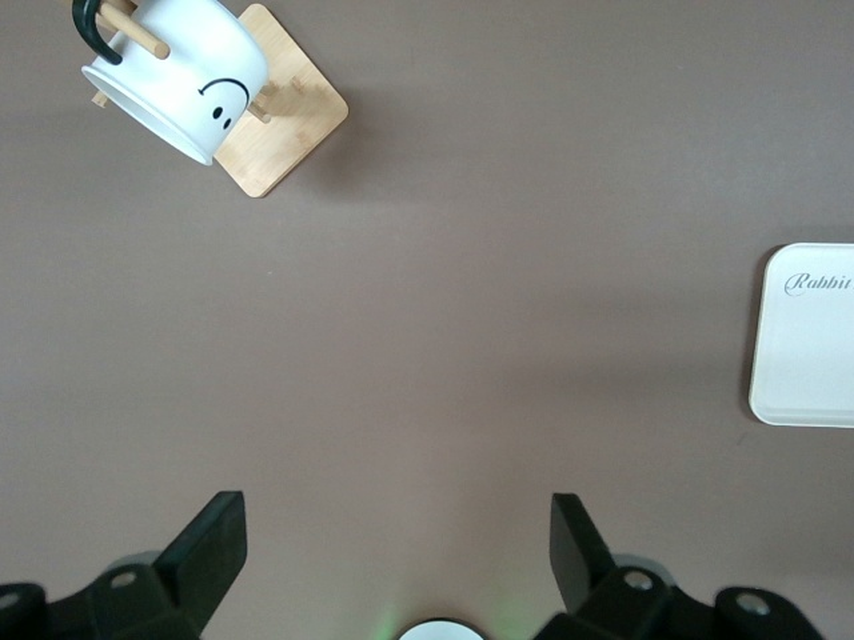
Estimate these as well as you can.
Question: In order to align with the cup, should the arm translate left or right?
Answer: left

Question: After a 5 inches push forward along its pointing axis, is the end effector still shy of the cup?
Answer: yes

Question: Which direction along the image's vertical axis must the gripper shift to point at the cup?
Answer: up

